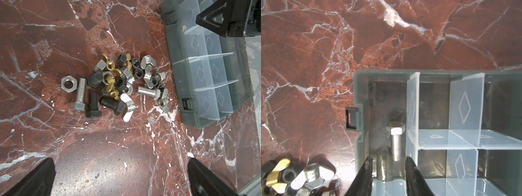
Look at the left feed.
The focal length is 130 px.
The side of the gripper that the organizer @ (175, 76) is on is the right.
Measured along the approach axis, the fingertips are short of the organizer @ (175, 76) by 24.6 centimeters.
